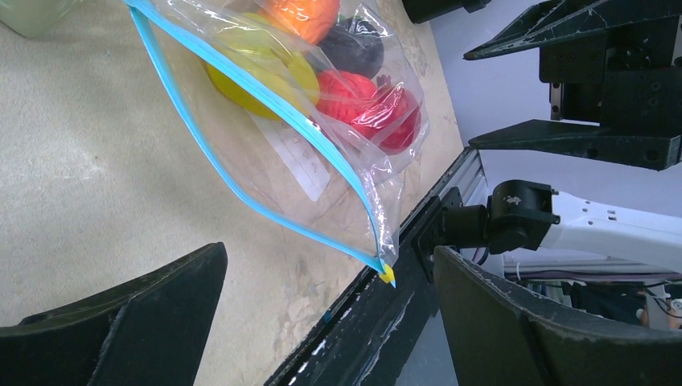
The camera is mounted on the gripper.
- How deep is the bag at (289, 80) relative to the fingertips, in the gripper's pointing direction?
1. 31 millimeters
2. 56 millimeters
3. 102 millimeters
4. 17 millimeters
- 3
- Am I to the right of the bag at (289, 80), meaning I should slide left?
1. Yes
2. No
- 1
